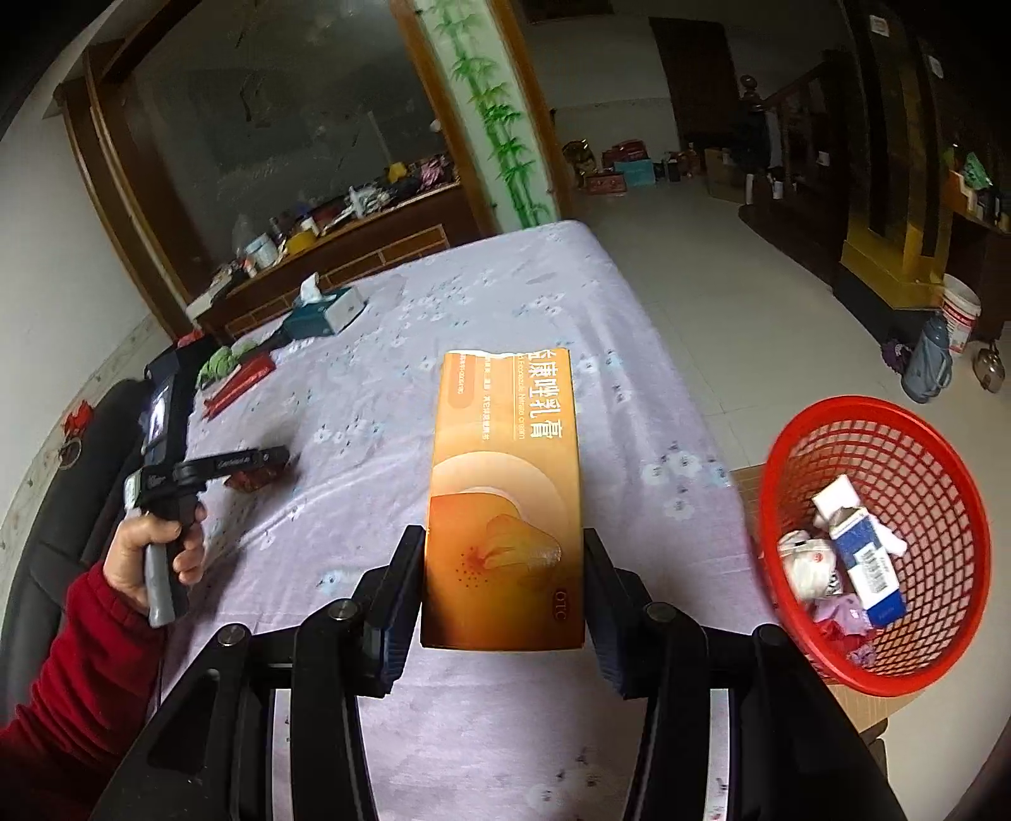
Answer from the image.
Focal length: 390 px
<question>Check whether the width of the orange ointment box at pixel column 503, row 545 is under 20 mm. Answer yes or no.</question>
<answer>no</answer>
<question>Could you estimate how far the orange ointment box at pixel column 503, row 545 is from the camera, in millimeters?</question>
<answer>103 mm</answer>
